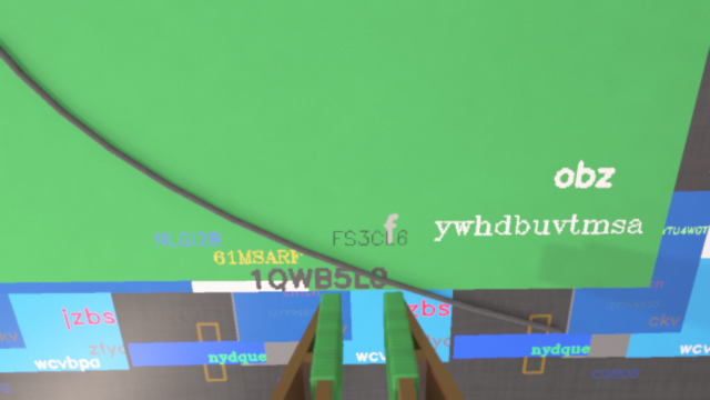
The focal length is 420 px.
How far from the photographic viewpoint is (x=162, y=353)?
0.763 feet

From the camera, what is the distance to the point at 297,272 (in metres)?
0.216

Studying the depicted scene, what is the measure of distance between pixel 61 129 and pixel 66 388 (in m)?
0.150

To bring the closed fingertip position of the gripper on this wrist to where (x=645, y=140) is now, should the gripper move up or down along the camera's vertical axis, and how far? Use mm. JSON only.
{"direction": "up", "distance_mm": 63}

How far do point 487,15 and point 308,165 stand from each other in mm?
100

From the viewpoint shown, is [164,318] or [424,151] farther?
[164,318]

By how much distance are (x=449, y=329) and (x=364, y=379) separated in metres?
0.056

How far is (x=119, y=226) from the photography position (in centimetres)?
20.7

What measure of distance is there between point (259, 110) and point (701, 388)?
286 millimetres

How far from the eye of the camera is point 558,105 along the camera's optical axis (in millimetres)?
188

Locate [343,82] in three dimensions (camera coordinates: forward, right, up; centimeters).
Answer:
(18.5, -0.5, 5.1)

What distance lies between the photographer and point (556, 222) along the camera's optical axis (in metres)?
0.207

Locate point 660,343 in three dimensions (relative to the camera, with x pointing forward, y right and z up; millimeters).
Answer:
(231, 167, -78)

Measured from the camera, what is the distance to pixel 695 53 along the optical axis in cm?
18.2

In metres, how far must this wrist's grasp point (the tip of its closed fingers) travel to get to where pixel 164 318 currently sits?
0.144

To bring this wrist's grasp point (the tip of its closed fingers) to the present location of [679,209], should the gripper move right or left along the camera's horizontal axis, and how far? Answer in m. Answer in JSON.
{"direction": "right", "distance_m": 0.155}

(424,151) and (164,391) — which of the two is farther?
(164,391)

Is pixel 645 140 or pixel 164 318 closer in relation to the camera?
pixel 645 140

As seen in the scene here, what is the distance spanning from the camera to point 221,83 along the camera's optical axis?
18.5cm

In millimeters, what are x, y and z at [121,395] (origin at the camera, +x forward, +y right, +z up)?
(242, -133, -111)

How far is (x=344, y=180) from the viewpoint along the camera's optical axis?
0.200 m

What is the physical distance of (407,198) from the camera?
0.203 meters

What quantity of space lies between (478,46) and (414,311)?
0.133 metres

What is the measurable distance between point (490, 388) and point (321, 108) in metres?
0.182

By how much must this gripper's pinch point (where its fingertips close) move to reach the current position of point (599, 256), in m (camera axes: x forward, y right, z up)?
(0.085, 0.121, 0.008)
